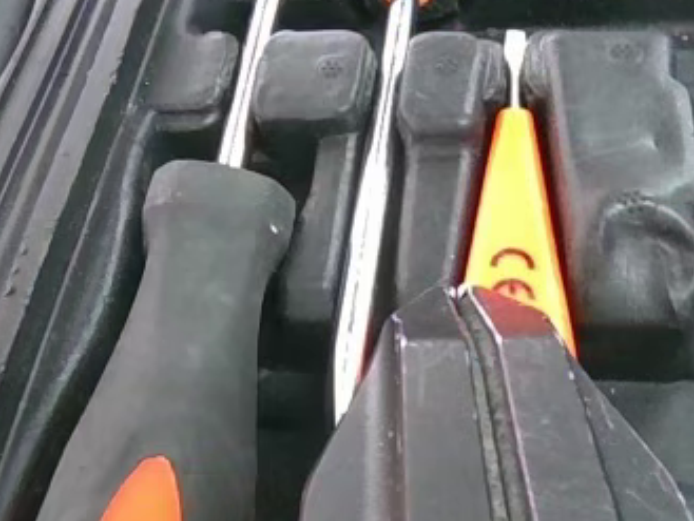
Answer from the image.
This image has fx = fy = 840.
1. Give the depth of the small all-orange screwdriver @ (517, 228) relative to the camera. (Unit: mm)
That's 112 mm.
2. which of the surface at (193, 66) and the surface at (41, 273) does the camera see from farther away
The surface at (193, 66) sits farther back.
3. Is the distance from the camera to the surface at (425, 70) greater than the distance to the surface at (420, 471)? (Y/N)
Y.
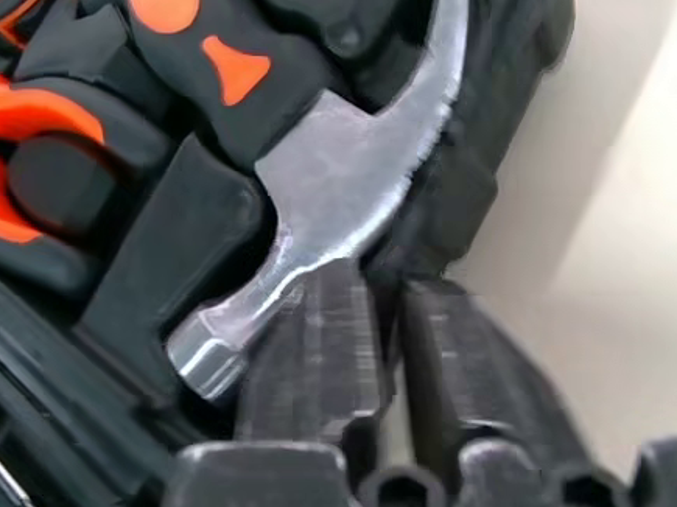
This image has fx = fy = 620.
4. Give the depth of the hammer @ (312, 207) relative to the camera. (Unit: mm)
That's 121 mm.
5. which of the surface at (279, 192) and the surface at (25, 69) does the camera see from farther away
The surface at (25, 69) sits farther back.
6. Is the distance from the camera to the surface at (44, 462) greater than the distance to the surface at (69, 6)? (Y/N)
N.
